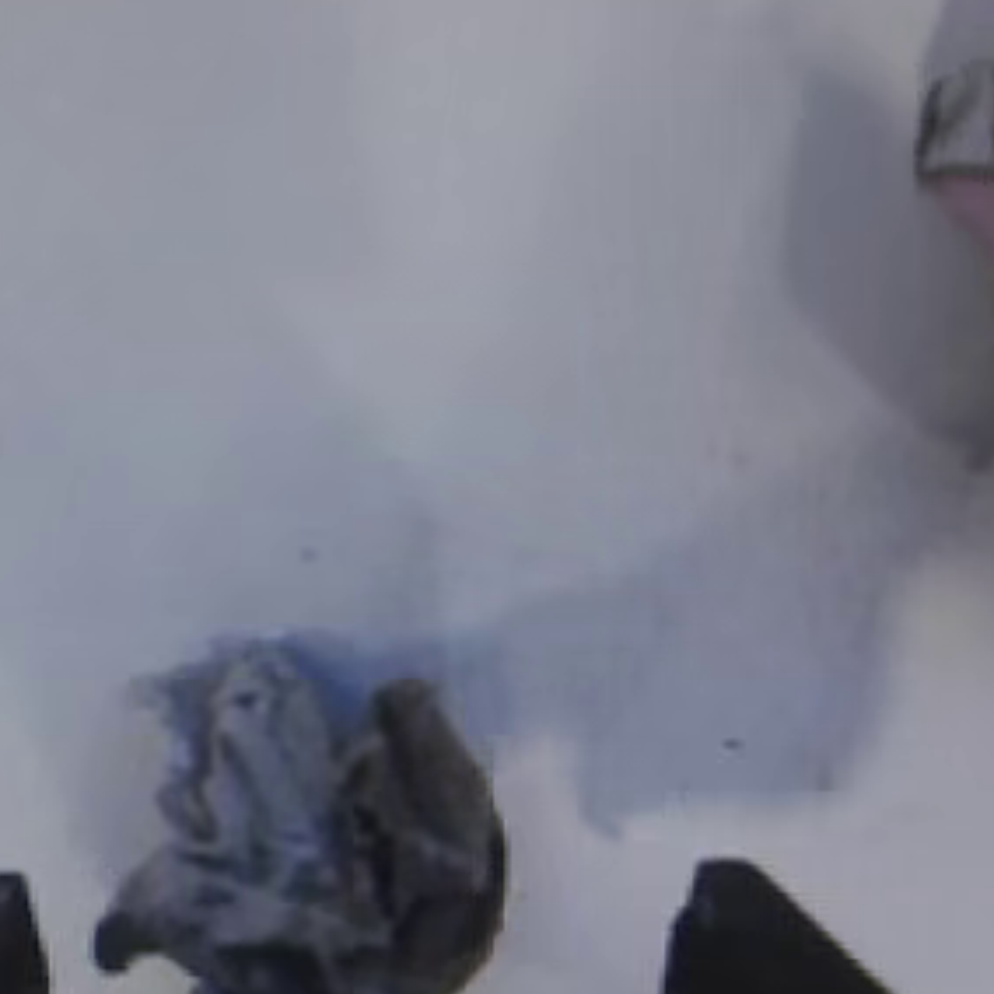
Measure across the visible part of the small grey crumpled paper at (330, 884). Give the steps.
Physical size ≈ 2.7 cm
Edge pixels: (156, 847), (501, 922)
Apparent size = sqrt((501 - 156)^2 + (922 - 847)^2) = 353 px
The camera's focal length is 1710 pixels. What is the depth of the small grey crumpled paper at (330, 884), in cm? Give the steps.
Depth = focal length * physical size / apparent size = 1710 * 2.7 / 353 = 13.1 cm
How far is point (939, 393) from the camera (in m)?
0.138
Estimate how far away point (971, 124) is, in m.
0.130
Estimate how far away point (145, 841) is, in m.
0.148
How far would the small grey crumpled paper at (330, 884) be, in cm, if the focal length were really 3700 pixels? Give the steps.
Depth = focal length * physical size / apparent size = 3700 * 2.7 / 353 = 28.3 cm
